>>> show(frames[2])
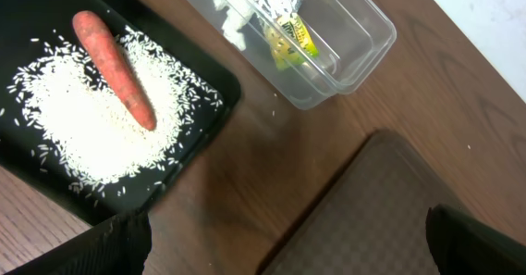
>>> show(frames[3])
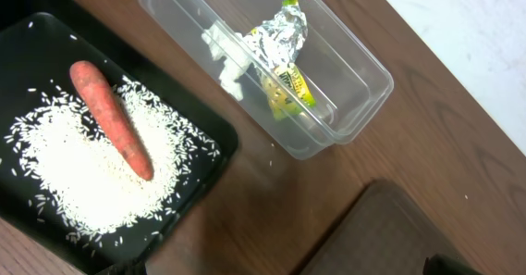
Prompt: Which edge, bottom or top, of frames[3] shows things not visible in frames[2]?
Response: Top.

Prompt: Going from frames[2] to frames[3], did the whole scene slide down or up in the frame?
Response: Down.

